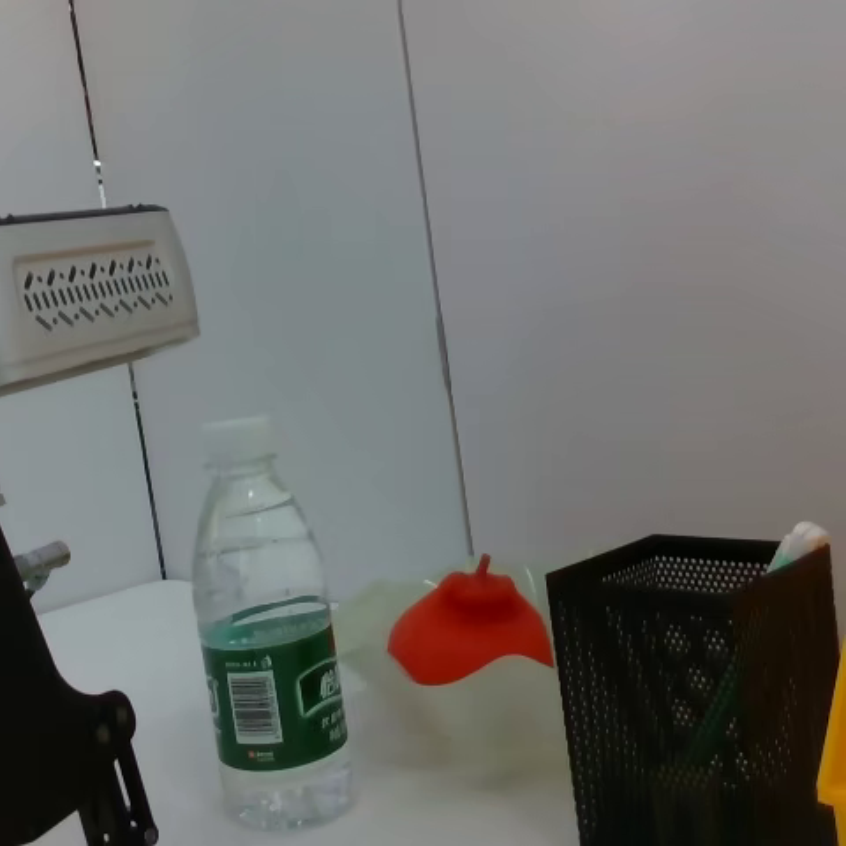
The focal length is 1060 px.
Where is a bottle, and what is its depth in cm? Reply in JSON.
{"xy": [265, 621], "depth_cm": 45.5}
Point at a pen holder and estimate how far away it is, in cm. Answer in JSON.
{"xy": [698, 660], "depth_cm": 34.7}
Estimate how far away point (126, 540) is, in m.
1.00
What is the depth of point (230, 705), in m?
0.46
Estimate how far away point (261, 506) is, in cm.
46.6
